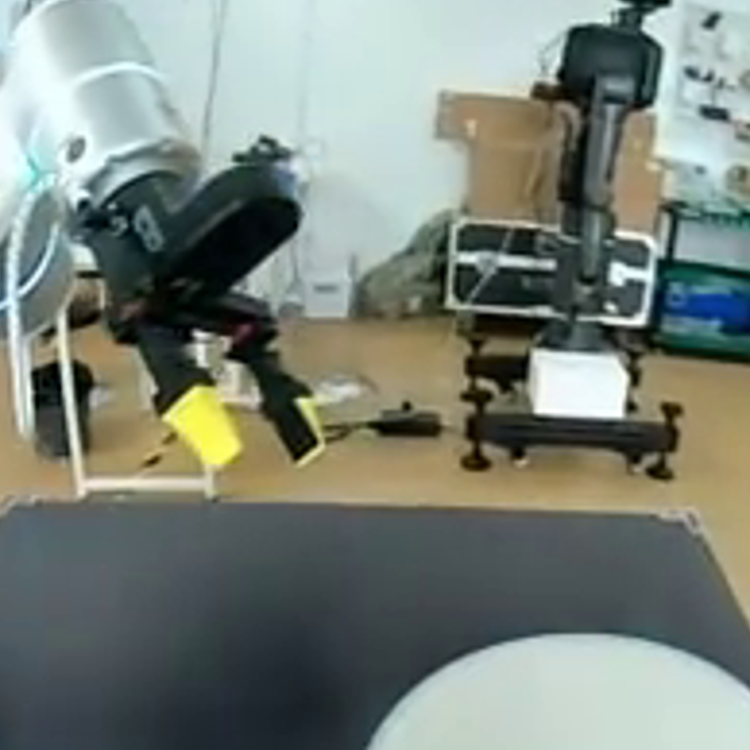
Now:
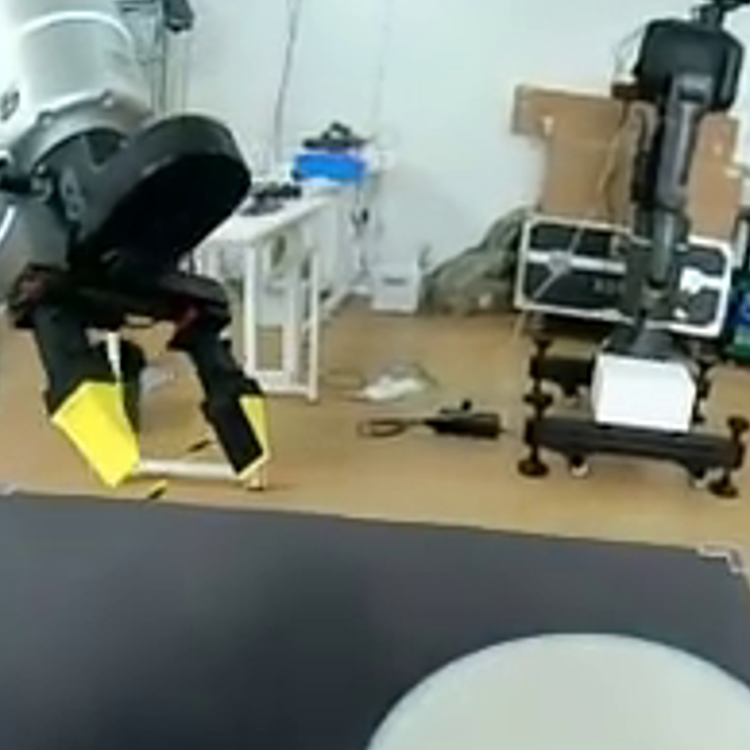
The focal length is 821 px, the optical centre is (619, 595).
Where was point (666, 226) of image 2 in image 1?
[594, 223]
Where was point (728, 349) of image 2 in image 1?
[656, 338]
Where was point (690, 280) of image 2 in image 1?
[616, 273]
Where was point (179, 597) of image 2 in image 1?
[217, 581]
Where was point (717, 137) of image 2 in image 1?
[638, 133]
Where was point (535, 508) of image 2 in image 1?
[492, 496]
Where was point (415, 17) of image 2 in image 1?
[338, 27]
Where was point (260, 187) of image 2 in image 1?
hidden
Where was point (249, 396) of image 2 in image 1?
[303, 396]
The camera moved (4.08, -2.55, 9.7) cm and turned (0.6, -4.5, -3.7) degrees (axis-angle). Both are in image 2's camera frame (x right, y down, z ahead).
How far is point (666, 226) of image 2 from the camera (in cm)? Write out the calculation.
In image 1: (594, 223)
Lens distortion: too large to triangulate
Depth by eye ~ 221.5 cm
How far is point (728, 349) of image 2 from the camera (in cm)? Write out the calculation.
In image 1: (656, 338)
Lens distortion: too large to triangulate
Depth by eye ~ 364.5 cm
